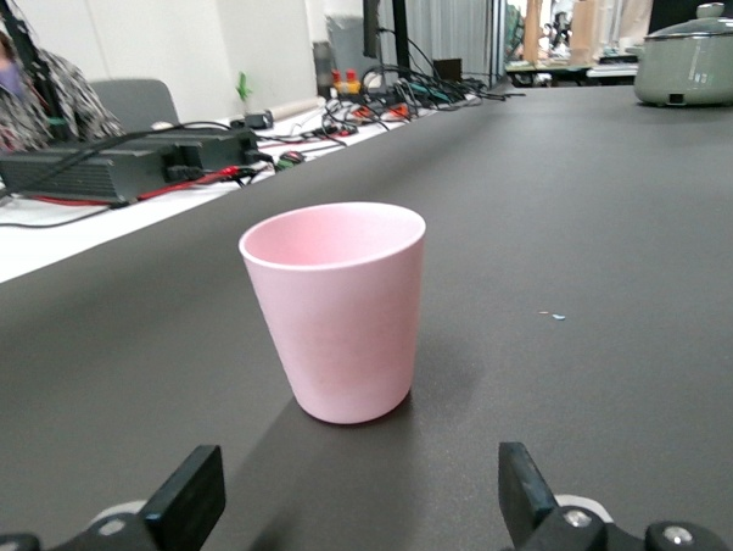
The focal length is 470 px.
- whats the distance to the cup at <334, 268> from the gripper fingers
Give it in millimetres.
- 73 mm, roughly.
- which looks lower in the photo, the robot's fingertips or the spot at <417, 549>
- The spot at <417, 549> is lower in the photo.
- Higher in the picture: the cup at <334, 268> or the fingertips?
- The cup at <334, 268> is higher in the picture.
